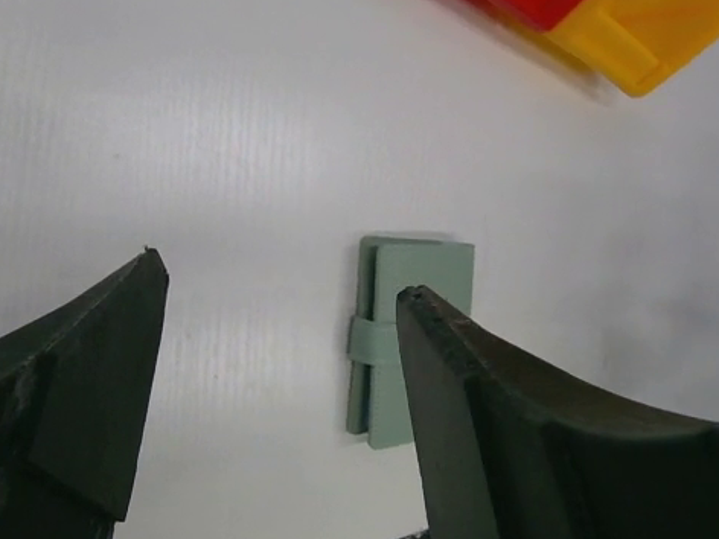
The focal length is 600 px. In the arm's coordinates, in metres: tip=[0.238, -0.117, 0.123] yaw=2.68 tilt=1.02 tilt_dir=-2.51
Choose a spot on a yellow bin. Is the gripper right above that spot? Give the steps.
Yellow bin: at (661, 8)
Going straight down, the gripper lands at: (123, 265)
Gap right in the picture ≈ 0.359 m
Gap up in the picture ≈ 0.162 m
Picture right, in the arm's axes = (cos(yaw), sin(yaw)) = (cos(2.68), sin(2.68)) = (-0.895, 0.445)
Picture up, in the arm's axes = (-sin(yaw), cos(yaw)) = (-0.445, -0.895)
Move = gap right × picture right + gap up × picture up = 0.359 × (-0.895, 0.445) + 0.162 × (-0.445, -0.895) = (-0.393, 0.015) m
Target = tip + move = (0.238, -0.117) + (-0.393, 0.015) = (-0.155, -0.102) m
Distance to move = √((-0.393)² + 0.015²) = 0.393 m
Lined up (within 0.02 m)? 0.393 ≥ 0.02, so no
